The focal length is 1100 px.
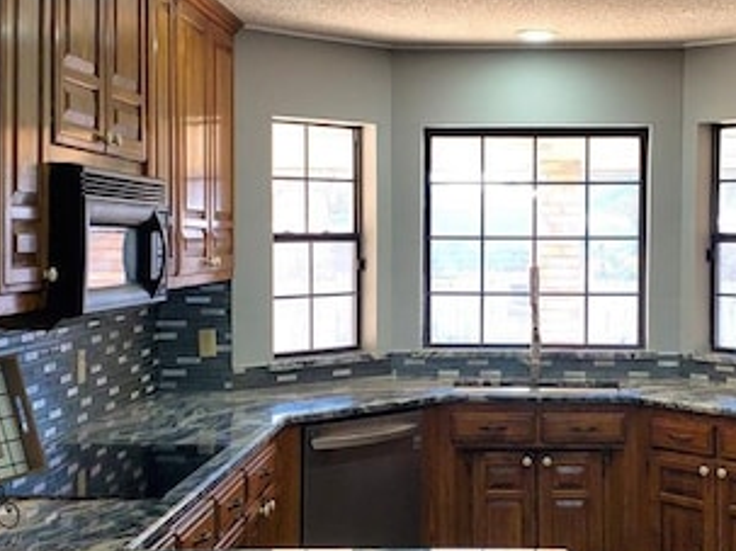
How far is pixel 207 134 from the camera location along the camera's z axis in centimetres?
413

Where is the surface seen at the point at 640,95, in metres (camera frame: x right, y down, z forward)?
(1.25, -0.82, 4.93)

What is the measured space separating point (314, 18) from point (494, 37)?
0.84 meters

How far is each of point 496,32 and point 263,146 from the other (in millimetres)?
1091

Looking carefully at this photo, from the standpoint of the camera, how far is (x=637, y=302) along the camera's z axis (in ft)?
16.6

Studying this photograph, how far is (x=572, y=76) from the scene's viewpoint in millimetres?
4982

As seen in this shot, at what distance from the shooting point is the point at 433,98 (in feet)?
16.7

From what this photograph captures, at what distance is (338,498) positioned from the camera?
426 centimetres

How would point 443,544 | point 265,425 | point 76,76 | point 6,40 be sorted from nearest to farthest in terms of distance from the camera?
point 6,40
point 76,76
point 265,425
point 443,544

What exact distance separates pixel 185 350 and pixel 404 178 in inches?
50.8

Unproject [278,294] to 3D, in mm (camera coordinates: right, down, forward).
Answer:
(-386, 84, 4842)

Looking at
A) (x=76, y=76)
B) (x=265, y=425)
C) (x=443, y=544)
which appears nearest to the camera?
(x=76, y=76)

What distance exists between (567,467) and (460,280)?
1083mm

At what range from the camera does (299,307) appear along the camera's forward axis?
492cm

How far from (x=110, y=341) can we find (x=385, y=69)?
5.98 ft

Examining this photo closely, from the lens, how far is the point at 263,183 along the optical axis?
4.67 meters

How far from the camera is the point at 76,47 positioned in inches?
111

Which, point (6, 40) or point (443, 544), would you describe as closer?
point (6, 40)

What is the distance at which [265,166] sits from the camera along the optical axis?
4671 millimetres

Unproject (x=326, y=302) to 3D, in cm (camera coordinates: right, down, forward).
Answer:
(-18, 12, 503)

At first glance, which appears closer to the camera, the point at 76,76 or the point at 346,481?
the point at 76,76

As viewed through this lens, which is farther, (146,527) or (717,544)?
(717,544)

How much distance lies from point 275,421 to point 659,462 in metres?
1.61
